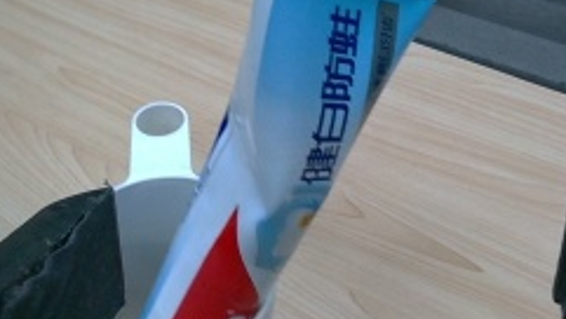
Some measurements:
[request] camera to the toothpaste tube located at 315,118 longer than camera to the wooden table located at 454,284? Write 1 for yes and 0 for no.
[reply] 0
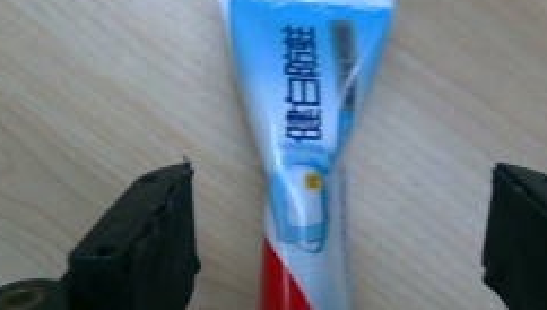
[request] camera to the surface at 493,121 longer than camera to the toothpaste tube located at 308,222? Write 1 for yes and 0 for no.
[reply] 1
